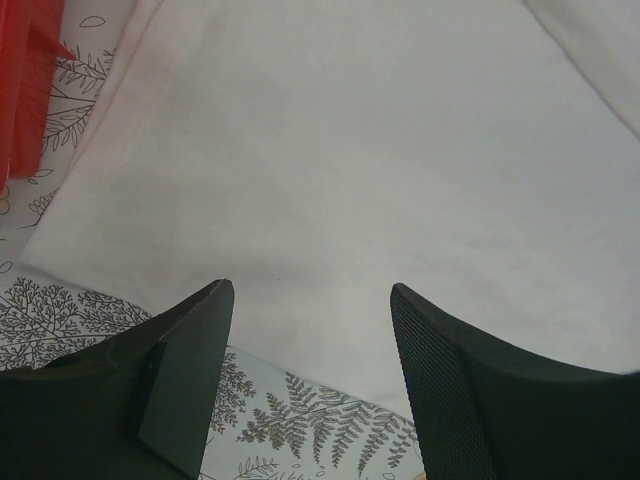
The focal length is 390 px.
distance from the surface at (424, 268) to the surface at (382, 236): 3.4cm.
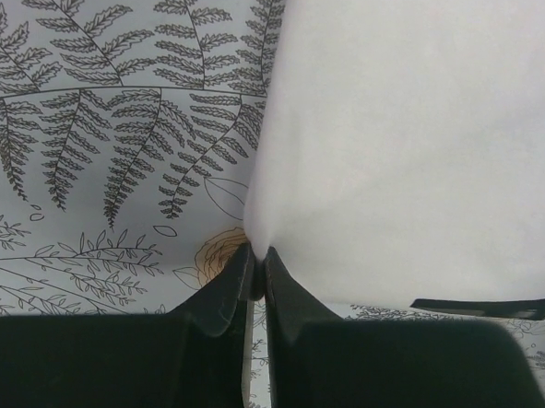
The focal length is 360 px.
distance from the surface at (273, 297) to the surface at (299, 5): 8.1cm.
